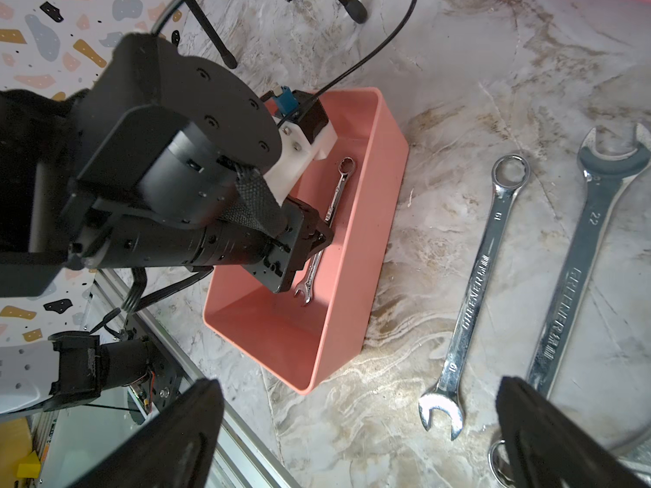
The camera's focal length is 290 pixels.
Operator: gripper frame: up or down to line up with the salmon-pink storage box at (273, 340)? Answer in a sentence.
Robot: It's down.
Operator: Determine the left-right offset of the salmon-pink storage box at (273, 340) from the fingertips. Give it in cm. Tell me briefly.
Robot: Looks like 9.3 cm to the left.
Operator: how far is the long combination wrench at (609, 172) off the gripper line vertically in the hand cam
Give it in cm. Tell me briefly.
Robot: Should be 2.6 cm up.
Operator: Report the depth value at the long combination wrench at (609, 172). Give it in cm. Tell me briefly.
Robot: 21.1 cm, roughly.
